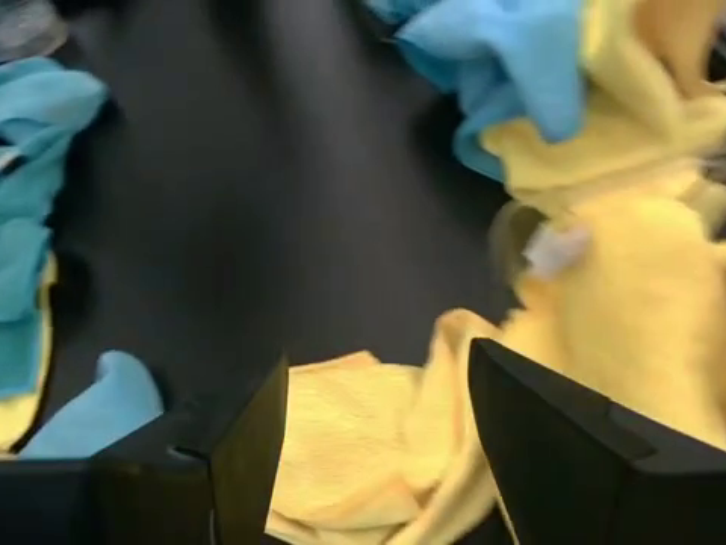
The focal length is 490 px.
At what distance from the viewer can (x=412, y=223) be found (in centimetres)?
36.5

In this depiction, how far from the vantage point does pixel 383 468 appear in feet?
0.850

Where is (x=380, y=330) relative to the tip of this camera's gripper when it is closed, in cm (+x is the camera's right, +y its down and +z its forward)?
(0.7, 2.0, 21.8)

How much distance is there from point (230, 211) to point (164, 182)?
0.081 metres

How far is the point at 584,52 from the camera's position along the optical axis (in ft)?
0.921

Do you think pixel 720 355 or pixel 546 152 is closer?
pixel 720 355

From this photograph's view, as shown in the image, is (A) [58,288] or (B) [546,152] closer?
(B) [546,152]

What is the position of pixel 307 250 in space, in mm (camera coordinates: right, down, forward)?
(-42, -17, 369)

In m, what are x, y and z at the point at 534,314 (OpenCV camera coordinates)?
(0.076, 0.018, 0.222)

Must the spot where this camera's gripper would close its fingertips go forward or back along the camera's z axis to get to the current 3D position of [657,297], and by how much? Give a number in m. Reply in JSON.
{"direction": "forward", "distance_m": 0.081}

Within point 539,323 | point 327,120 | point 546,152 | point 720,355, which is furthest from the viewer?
point 327,120

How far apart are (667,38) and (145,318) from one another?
38.0cm

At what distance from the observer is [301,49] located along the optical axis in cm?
48.7

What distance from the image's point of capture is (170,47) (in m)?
0.529

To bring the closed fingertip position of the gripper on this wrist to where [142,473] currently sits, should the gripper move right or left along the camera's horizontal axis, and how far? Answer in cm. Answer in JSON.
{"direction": "left", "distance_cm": 2.4}

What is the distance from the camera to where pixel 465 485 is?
245 millimetres

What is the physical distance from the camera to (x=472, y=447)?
249mm

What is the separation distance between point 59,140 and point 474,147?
374mm

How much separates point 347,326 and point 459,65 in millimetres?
213

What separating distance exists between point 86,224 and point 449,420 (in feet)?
1.158

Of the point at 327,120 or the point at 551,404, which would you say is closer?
the point at 551,404

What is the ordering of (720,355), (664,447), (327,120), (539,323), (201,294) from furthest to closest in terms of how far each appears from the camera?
1. (327,120)
2. (201,294)
3. (539,323)
4. (720,355)
5. (664,447)

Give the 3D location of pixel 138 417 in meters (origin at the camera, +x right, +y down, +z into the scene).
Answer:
(-0.142, 0.091, 0.299)

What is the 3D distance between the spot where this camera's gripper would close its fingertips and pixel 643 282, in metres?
0.135

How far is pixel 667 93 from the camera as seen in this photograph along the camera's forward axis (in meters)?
0.285

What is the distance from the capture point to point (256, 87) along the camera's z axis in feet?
1.546

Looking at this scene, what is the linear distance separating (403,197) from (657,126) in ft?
0.547
